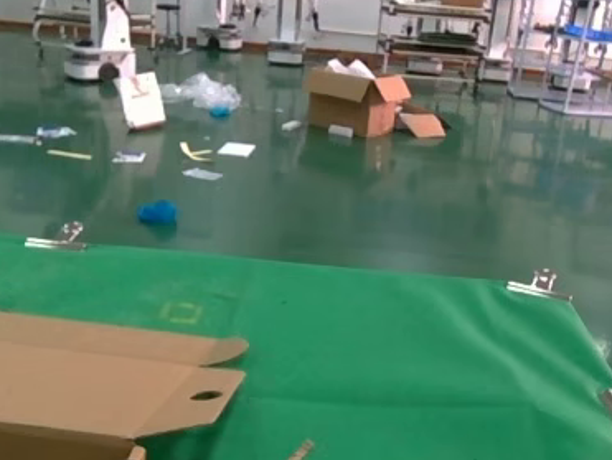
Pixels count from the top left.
(1) Give me the depth of point (515, 58). No need to be exact.
Solution: 6136 mm
(2) What's the camera's distance to point (240, 432)? No need to be exact.
Solution: 513 mm
(3) From where this photo was taken, how far away is point (302, 96)? No need to be exact.
Solution: 5308 mm
